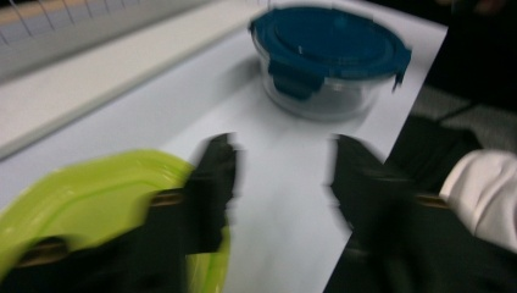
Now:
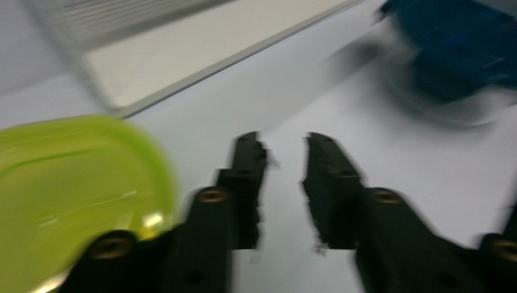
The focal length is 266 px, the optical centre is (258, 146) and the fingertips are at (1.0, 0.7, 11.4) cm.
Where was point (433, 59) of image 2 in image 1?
[281, 65]
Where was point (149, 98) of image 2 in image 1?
[27, 136]
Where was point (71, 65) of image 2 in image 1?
out of view
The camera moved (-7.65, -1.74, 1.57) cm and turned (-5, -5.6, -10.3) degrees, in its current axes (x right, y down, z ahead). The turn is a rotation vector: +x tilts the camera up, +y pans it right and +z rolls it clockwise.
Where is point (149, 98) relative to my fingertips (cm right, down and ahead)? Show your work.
Match in image 1: (27, 136)
Lens distortion: small
Without the rotation = (27, 136) rotated by (5, 5.6, 10.3) degrees = (73, 78)
Disparity in x = 73 - 149 = -76 px
Pixels from centre = 73 - 258 = -185 px
Depth = (focal length · move right - pixels from centre · move ahead) / disparity = (266 · (-7.65) - (-185) · 1.57) / (-76) = (-2034.9 - (-290.45)) / (-76) = -1744.45 / (-76) = 23.0 cm
Right of the camera = (x - centre x) · depth / focal length = (149 - 258) · 23.0 / 266 = -9.4 cm
Down from the camera = (y - centre y) · depth / focal length = (98 - 146) · 23.0 / 266 = -4.2 cm
From the fingertips = (right, down, depth) - fingertips = (-9.4, -4.2, 23.0) - (1.0, 0.7, 11.4) = (-10.4, -4.9, 11.6) cm
Between the fingers? no
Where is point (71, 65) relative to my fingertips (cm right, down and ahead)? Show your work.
Match in image 1: out of view, so can't triangulate
Estimated depth ≈ 23.2 cm
Right of the camera ≈ -16.6 cm
Down from the camera ≈ -7.2 cm
From the fingertips = (right, down, depth) - fingertips = (-16.6, -7.2, 23.2) - (1.0, 0.7, 11.4) = (-17.6, -7.9, 11.8) cm
Between the fingers? no
